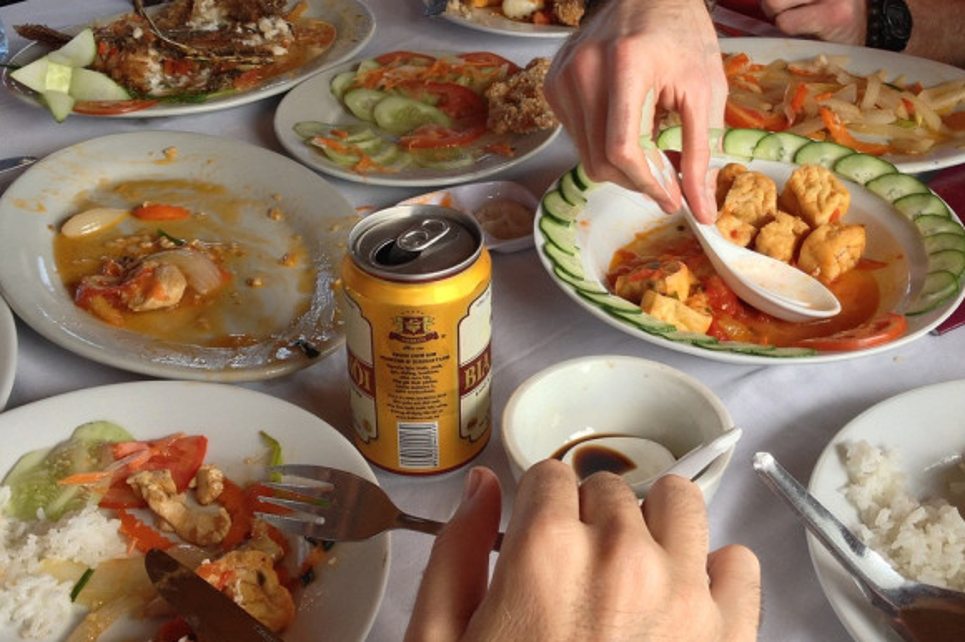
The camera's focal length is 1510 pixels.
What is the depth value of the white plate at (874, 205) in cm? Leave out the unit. 87.5
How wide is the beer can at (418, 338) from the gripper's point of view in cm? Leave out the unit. 6.3
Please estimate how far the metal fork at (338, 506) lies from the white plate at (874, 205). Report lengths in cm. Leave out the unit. 38.3
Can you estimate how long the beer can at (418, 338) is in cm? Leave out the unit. 11.9
